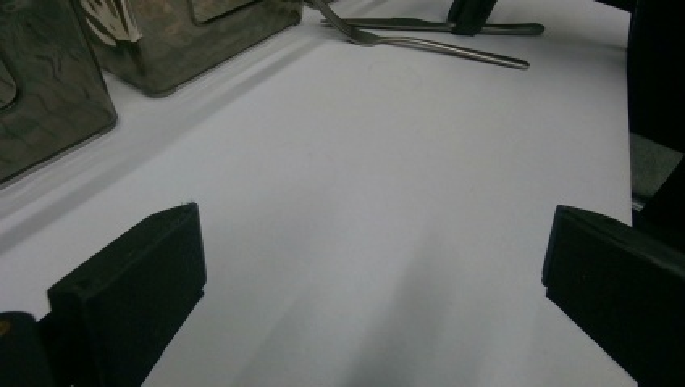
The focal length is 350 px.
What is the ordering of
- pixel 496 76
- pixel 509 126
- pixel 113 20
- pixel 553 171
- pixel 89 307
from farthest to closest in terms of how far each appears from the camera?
pixel 496 76 → pixel 509 126 → pixel 553 171 → pixel 113 20 → pixel 89 307

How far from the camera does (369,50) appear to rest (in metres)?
0.28

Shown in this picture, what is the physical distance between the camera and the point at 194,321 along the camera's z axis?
0.428 feet

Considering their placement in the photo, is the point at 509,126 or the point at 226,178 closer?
the point at 226,178

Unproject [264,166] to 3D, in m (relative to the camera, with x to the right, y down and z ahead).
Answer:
(-0.041, -0.014, 0.185)

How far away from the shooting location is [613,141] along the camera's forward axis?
25.2 cm

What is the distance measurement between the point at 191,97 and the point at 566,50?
13.56 inches

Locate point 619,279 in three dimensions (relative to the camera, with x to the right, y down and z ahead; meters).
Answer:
(0.053, 0.016, 0.066)

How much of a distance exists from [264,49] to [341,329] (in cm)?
20.7

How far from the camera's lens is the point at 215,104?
21.0 centimetres

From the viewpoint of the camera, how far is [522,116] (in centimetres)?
25.5

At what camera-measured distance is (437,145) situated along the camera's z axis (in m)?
0.22

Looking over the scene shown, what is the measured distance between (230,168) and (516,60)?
0.26 meters

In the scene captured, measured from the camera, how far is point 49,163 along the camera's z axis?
0.16 metres

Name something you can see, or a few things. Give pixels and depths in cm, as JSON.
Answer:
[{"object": "fork", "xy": [437, 47], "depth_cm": 29.3}]

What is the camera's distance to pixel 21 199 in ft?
0.49

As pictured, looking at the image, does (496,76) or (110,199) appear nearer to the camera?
(110,199)

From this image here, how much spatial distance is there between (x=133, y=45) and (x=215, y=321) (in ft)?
0.48
